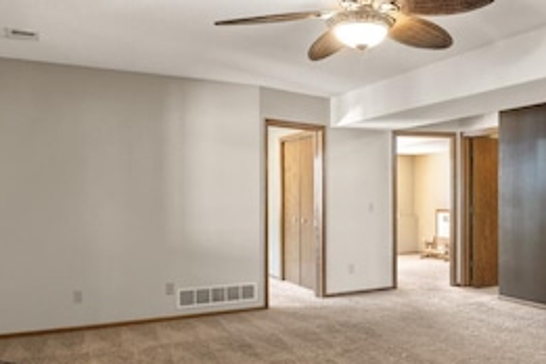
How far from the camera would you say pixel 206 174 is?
6.57 m

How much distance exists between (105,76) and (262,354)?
3106 millimetres

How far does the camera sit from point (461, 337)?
496 cm

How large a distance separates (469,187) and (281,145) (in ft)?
9.39

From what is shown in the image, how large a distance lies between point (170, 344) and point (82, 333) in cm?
103

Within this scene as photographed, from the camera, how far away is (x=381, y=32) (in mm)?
3057

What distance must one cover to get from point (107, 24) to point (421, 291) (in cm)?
483

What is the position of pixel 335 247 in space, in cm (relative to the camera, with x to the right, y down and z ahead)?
(83, 83, 747)

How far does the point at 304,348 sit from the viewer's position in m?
4.92

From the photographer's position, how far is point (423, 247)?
1154 centimetres

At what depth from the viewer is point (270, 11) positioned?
4006 millimetres

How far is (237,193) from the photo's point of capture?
6.69 metres

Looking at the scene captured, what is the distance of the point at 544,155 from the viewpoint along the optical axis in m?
6.05

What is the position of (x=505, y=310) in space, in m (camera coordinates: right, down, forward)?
(2.51, 1.40, 6.02)

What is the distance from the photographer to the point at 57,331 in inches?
236

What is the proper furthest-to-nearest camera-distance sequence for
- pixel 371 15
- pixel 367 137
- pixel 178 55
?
pixel 367 137
pixel 178 55
pixel 371 15

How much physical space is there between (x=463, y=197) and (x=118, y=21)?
5.12m

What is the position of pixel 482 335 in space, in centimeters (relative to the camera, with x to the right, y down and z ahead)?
(187, 138, 499)

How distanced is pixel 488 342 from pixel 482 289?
2.91m

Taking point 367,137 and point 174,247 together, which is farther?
point 367,137

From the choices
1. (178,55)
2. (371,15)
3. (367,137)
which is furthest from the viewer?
(367,137)

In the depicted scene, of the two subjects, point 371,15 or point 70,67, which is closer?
point 371,15

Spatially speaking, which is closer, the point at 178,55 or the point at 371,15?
the point at 371,15
